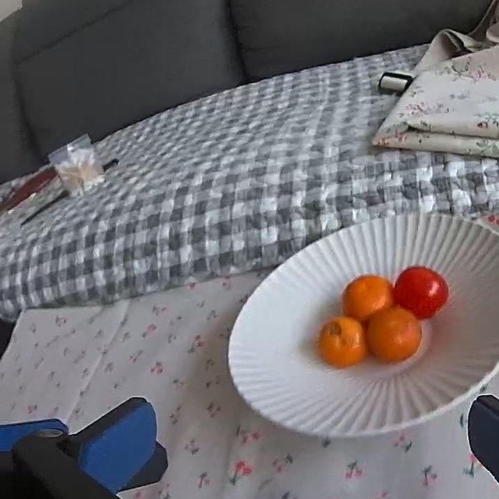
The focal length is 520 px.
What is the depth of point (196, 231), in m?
0.539
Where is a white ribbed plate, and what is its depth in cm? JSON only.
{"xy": [279, 373], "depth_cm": 36.3}
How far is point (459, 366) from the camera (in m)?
0.308
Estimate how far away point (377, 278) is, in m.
0.383
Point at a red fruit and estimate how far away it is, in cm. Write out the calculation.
Location: (418, 290)
Endpoints: (398, 276), (443, 305)
Span in pixels = sqrt((443 - 398)^2 + (305 - 276)^2) = 54 px
Physical span: about 3.8 cm
Depth = focal length * physical span / span in pixels = 520 * 3.8 / 54 = 36.6 cm
